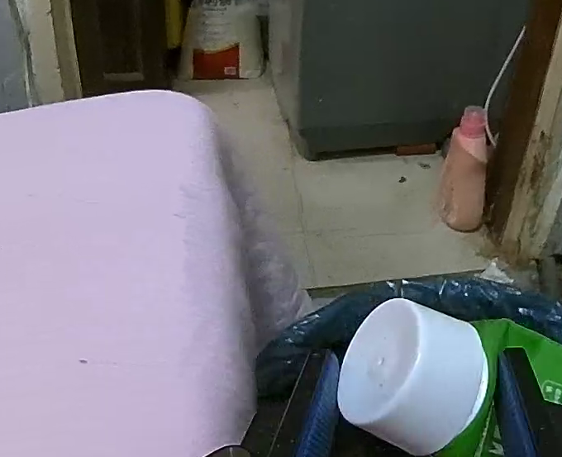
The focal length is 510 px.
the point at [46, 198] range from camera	0.217 metres.
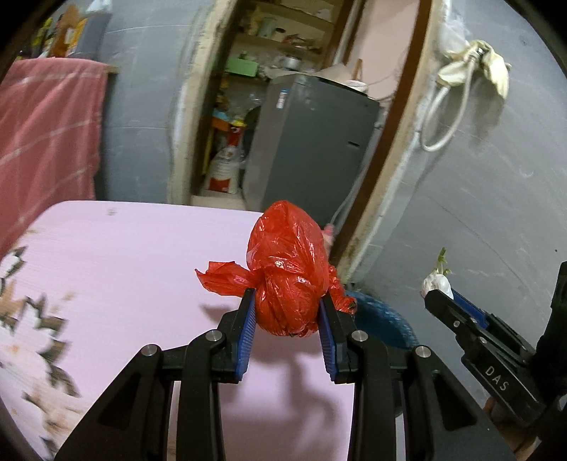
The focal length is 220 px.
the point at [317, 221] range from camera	1.229 metres.
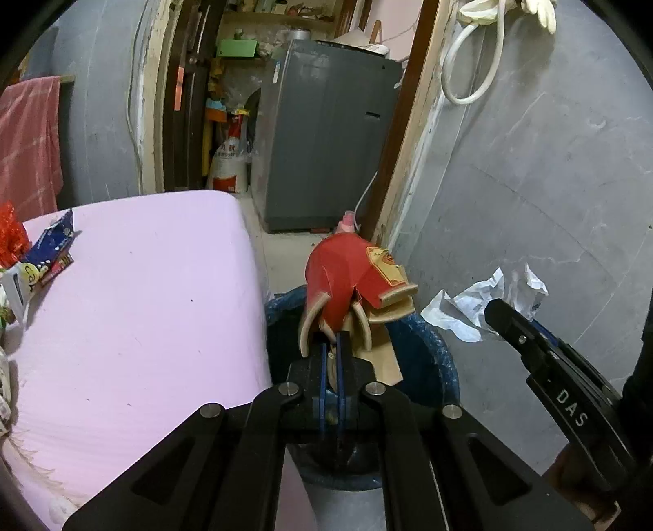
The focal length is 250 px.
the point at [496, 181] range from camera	0.505 metres.
